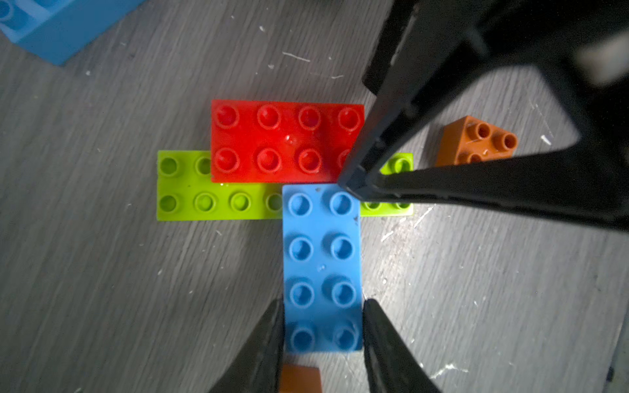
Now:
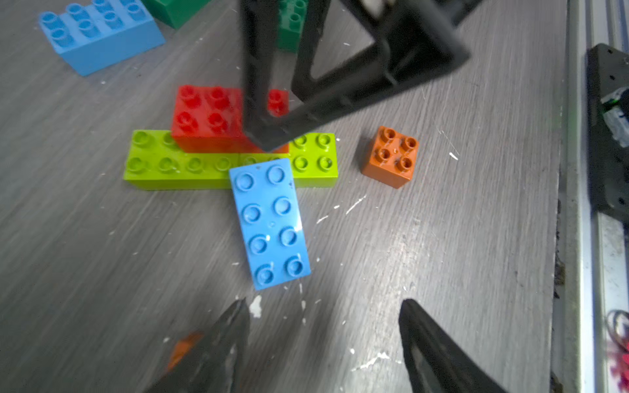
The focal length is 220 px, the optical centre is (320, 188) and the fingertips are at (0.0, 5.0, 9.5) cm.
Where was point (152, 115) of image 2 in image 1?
[165, 116]
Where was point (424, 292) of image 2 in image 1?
[495, 305]
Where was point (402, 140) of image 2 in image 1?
[496, 138]
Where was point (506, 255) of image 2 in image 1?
[589, 258]
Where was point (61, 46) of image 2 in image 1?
[13, 28]
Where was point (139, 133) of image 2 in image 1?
[165, 159]
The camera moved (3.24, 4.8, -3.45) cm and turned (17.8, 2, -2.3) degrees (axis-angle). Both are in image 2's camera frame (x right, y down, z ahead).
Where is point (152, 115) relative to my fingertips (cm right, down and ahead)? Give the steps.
Same point in image 1: (165, 116)
Lens distortion: small
Corrected for the turn = (165, 116) rotated by (-17.8, -2, 2.3) degrees = (164, 180)
Disparity in y = 180 - 115 = 65 px
Pixels from centre = 180 - 188 = -8 px
Depth = (focal length · move down - pixels from centre · move ahead) / disparity = (220 · 4.8 - (-8) · (-3.45)) / 65 = (1056 - 27.6) / 65 = 1028.4 / 65 = 15.8 cm
Right of the camera ≈ -12.1 cm
Down from the camera ≈ -5.0 cm
Offset = (right, down, depth) - fingertips = (-12.1, -5.0, 15.8) - (0.0, 5.0, 9.5) = (-12.1, -10.0, 6.3) cm
Between the fingers? no
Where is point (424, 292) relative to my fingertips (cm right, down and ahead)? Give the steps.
Same point in image 1: (495, 305)
Lens distortion: small
Corrected for the turn = (495, 305) rotated by (-17.8, -2, 2.3) degrees = (520, 418)
Disparity in y = 418 - 292 = 126 px
Pixels from centre = 418 - 188 = 230 px
Depth = (focal length · move down - pixels from centre · move ahead) / disparity = (220 · 4.8 - 230 · (-3.45)) / 126 = (1056 - (-793.5)) / 126 = 1849.5 / 126 = 14.7 cm
Right of the camera ≈ 6.9 cm
Down from the camera ≈ 6.5 cm
Offset = (right, down, depth) - fingertips = (6.9, 6.5, 14.7) - (0.0, 5.0, 9.5) = (6.9, 1.5, 5.2) cm
Between the fingers? no
